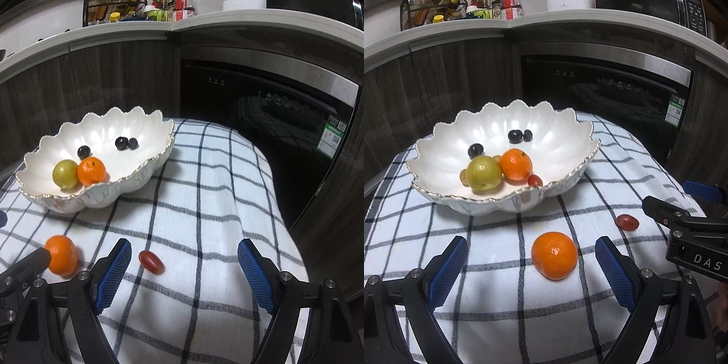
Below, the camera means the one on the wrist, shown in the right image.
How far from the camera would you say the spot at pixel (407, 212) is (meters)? 0.195
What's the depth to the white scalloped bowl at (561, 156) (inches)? 11.2
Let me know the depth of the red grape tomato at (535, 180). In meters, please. 0.225
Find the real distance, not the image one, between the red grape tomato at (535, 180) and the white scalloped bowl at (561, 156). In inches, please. 3.3
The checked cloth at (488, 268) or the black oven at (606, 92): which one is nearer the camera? checked cloth
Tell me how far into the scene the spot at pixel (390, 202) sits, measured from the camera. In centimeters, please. 20.4
